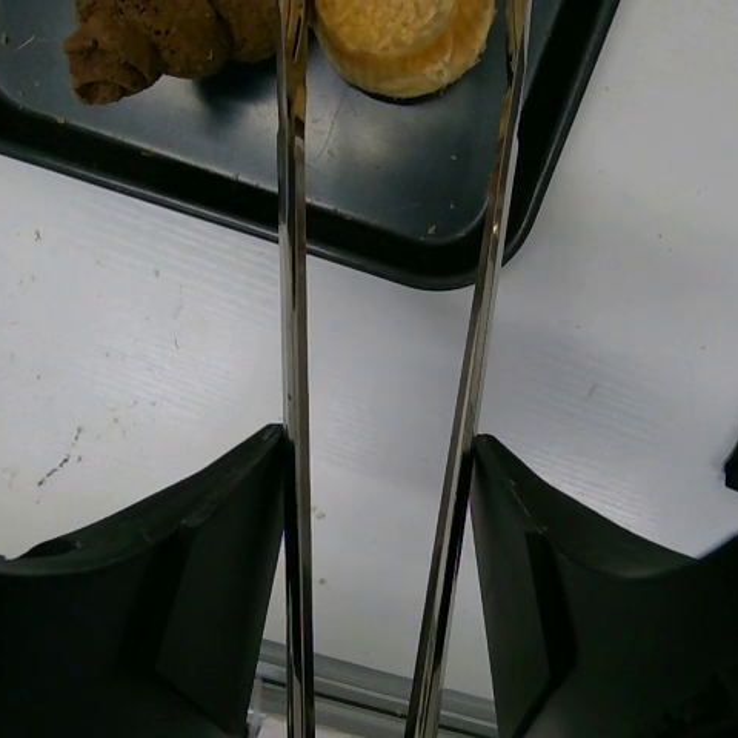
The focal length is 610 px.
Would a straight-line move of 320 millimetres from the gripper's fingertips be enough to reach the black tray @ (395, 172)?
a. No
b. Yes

b

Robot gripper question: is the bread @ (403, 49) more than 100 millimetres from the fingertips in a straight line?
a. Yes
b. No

a

